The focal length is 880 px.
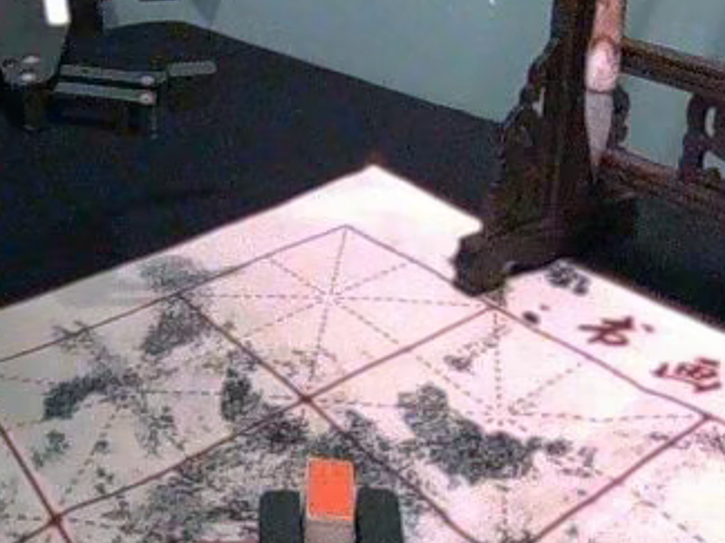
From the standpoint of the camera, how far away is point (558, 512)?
28.1cm

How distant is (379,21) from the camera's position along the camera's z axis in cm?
62.7

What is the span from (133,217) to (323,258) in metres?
0.116

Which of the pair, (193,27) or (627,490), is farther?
(193,27)

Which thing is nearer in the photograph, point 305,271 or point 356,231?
point 305,271

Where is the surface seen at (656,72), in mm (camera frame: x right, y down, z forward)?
(110, -75, 338)

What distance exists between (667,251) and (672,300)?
1.69 inches

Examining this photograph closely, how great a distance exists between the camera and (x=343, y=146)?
0.546 m

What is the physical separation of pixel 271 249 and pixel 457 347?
0.119 meters

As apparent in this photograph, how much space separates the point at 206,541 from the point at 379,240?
0.201m

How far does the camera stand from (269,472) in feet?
0.983

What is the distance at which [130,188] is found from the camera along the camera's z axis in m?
0.500

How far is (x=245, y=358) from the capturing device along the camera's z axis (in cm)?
35.6

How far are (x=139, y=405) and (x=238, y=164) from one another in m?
0.228

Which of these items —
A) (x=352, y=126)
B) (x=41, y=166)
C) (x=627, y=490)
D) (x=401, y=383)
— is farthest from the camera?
(x=352, y=126)

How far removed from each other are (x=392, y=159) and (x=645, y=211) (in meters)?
0.147

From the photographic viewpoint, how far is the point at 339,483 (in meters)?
0.152

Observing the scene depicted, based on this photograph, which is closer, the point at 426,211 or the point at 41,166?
the point at 426,211

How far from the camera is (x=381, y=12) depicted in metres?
0.622

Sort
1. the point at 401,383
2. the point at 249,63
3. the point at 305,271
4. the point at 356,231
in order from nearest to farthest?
1. the point at 401,383
2. the point at 305,271
3. the point at 356,231
4. the point at 249,63

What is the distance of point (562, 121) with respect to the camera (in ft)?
1.234

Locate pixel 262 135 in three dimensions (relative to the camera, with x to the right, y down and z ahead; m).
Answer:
(-0.065, -0.089, 0.567)

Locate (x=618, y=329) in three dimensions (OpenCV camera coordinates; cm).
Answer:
(10.3, 2.3, 36.6)
